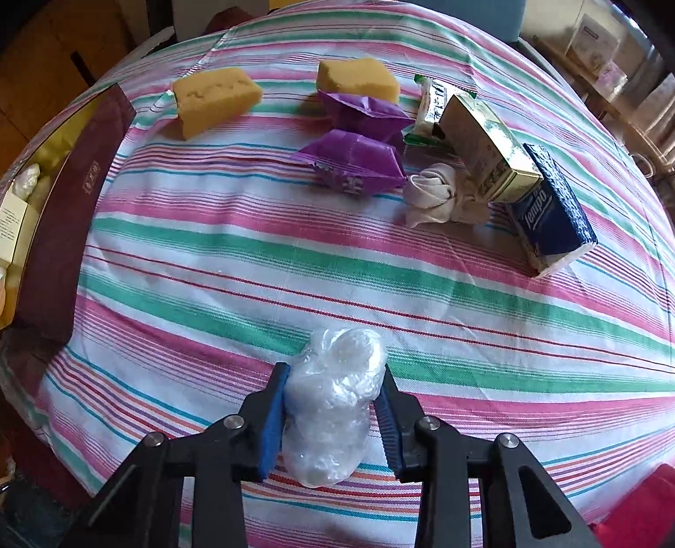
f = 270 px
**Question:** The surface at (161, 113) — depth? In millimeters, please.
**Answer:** approx. 209 mm

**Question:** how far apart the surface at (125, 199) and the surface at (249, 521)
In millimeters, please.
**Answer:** approx. 233 mm

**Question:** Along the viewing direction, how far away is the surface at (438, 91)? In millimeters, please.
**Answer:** approx. 184 mm

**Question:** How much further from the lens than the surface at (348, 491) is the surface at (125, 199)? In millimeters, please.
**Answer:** approx. 61 mm

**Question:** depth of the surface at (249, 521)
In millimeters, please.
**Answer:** approx. 88 mm

